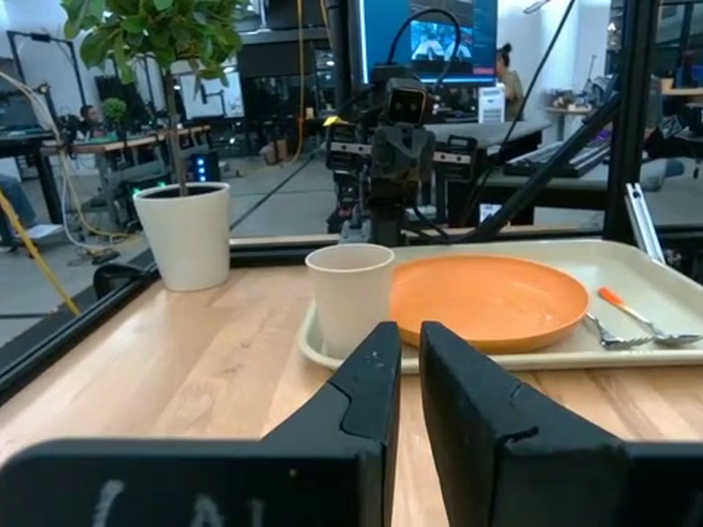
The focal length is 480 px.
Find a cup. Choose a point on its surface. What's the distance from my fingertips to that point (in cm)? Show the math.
Where the fingertips would meet: pixel (410, 350), depth ≈ 11.0 cm
Cup: pixel (363, 278), depth ≈ 41.0 cm
Ahead = object depth - fingertip depth = 41.0 - 11.0 = 30.0 cm
Right of the fingertips ≈ -1.2 cm
Down from the fingertips ≈ -0.9 cm
Distance = √(ahead² + right² + down²) = √(30.0² + (-1.2)² + (-0.9)²) = 30.0 cm
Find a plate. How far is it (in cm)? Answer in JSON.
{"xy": [506, 300], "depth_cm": 56.4}
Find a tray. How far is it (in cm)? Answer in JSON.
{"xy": [659, 292], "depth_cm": 57.4}
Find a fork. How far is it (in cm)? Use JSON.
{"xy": [617, 344], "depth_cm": 45.9}
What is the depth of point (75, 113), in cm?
418.1
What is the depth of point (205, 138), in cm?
516.2
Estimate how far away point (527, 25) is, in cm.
454.2
